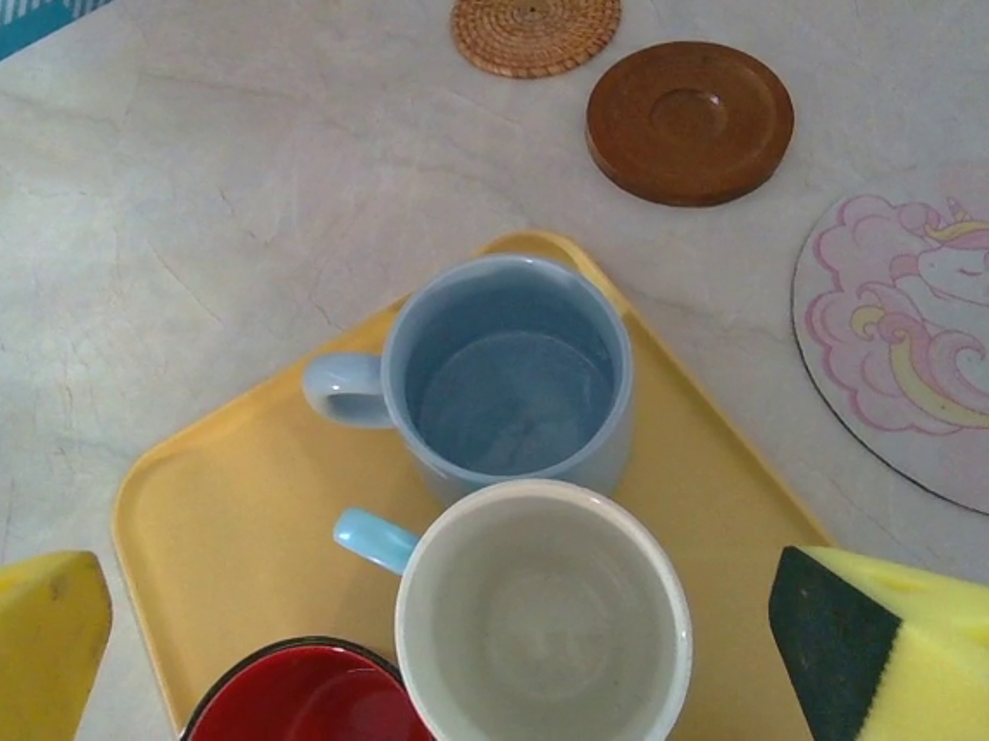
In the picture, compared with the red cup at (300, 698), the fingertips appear higher.
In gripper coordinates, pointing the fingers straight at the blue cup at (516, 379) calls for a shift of 3.9 cm to the right and 9.3 cm down.
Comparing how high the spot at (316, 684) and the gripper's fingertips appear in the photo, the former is lower.
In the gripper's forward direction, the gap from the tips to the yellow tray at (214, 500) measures 19.1 cm.
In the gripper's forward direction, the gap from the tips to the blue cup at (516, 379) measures 21.4 cm.
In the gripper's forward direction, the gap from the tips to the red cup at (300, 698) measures 10.8 cm.
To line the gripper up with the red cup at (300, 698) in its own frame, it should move 5.4 cm to the left and 17.8 cm down.
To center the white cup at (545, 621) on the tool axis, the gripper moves 4.5 cm to the right and 15.7 cm down.
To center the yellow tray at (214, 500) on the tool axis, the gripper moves 10.8 cm to the left and 14.8 cm down.
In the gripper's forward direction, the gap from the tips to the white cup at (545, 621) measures 12.8 cm.
